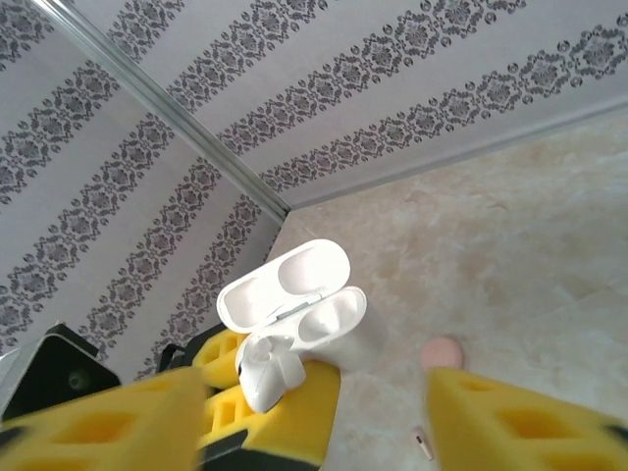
> Which is nearest the camera out of the point at (35, 34) and the pinkish disc near (442, 351)? Tell me briefly.
That's the pinkish disc near (442, 351).
> which of the pinkish earbud near (422, 444) and the point at (123, 395) does the camera see from farther away
Tell me briefly.
The pinkish earbud near (422, 444), I'd say.
> Is the point at (249, 65) farther from the camera than the point at (601, 222), or is it the other way around? Tell me briefly.
I think the point at (249, 65).
> Check whether the distance from the camera to the point at (540, 313) exceeds 26 cm.
yes
> Give the 3D distance separating the point at (249, 65) and the pinkish disc near (442, 351). Tell me briefly.
Best guess: 55.8 cm.
> Work out how far the point at (52, 190) is from the camera's viewpoint. Tell me briefly.
About 66.1 cm from the camera.
